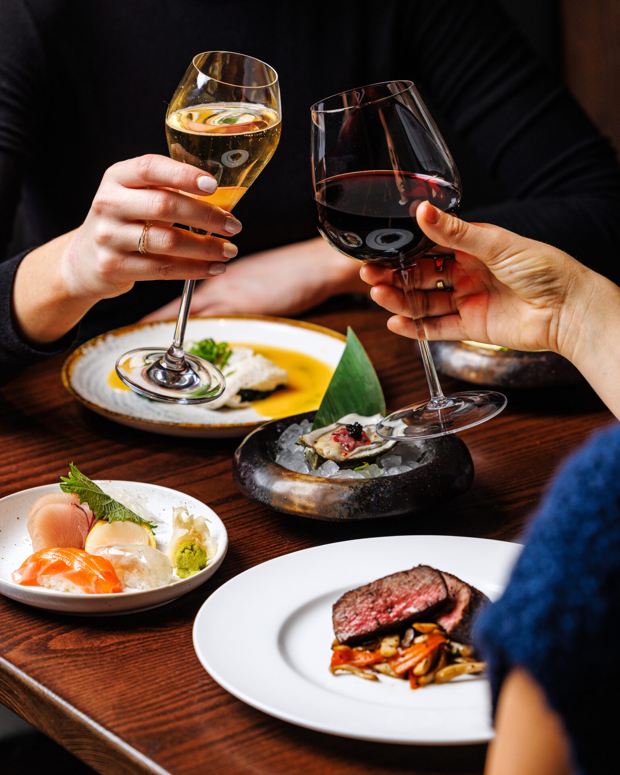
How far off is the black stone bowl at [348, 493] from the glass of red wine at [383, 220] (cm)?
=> 16.9 centimetres
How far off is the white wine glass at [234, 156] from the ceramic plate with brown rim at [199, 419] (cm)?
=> 25.0 centimetres
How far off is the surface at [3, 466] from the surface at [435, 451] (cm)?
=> 31.4 centimetres
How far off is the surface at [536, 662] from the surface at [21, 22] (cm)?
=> 92.6 centimetres
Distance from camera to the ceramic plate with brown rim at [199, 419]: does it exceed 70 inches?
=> no
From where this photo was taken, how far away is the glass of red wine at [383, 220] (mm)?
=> 699 millimetres
